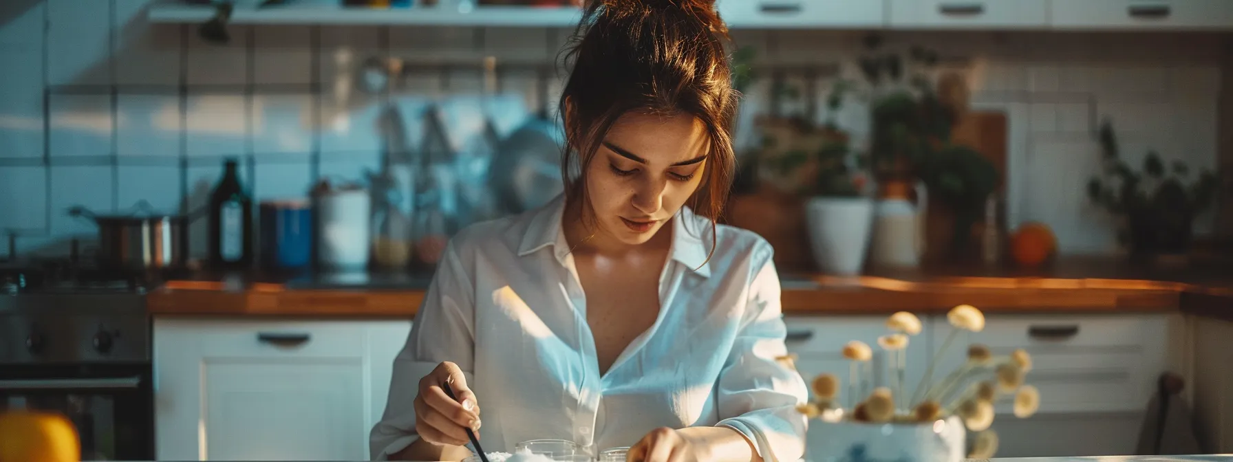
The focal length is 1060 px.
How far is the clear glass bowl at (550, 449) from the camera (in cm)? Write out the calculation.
Endpoints: (515, 447), (577, 448)
Actual size ≈ 5.8 cm
Size in the image = √((577 - 515)² + (448 - 447)²) = 62 px
Distance = focal length · actual size / size in the image = 1060 · 5.8 / 62 = 99.2 cm
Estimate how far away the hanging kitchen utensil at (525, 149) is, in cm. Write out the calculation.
Endpoints: (540, 68), (540, 205)
Actual size ≈ 36.4 cm
Size in the image = 205 - 68 = 137 px
Distance = focal length · actual size / size in the image = 1060 · 36.4 / 137 = 281.6 cm
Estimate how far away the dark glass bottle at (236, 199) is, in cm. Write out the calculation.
Endpoints: (229, 157), (231, 264)
Actual size ≈ 27.6 cm
Size in the image = √((231 - 229)² + (264 - 157)²) = 107 px
Distance = focal length · actual size / size in the image = 1060 · 27.6 / 107 = 273.4 cm
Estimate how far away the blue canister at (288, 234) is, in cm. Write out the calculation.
Endpoints: (285, 200), (285, 269)
Actual size ≈ 17.7 cm
Size in the image = 269 - 200 = 69 px
Distance = focal length · actual size / size in the image = 1060 · 17.7 / 69 = 271.9 cm
